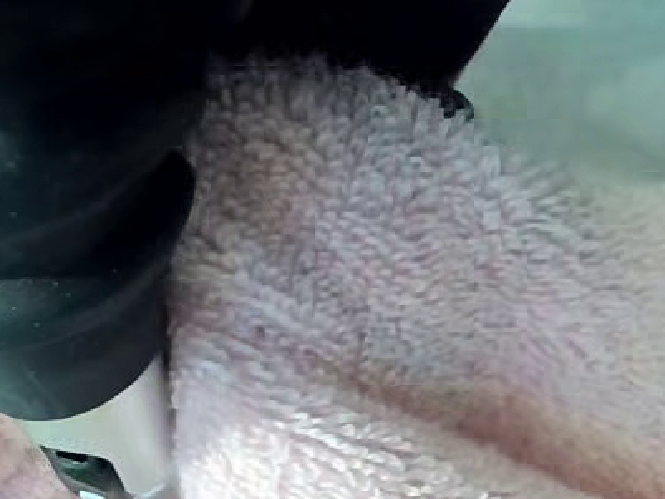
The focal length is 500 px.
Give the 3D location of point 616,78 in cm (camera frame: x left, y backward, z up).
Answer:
(-6.0, -12.3, 3.7)

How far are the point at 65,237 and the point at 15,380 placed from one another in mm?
20

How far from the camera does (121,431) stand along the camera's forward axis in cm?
6.5

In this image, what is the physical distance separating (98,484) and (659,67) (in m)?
0.142

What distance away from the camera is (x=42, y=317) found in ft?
0.177

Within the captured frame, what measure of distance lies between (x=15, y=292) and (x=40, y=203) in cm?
1.3

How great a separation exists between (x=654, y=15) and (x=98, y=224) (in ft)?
0.418

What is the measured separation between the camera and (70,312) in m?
0.055

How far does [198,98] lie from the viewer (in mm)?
64

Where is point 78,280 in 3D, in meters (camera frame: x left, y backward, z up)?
(0.030, -0.055, -0.004)

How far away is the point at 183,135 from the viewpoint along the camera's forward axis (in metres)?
0.063

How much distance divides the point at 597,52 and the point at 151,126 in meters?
0.104

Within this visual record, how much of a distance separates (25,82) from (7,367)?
34mm

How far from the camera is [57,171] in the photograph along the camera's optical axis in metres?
0.048

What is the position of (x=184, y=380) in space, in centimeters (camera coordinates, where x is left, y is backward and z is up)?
(2.1, -6.9, -1.9)

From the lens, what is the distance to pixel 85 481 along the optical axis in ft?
0.230

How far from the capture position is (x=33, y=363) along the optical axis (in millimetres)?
56

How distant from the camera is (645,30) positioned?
12.5cm
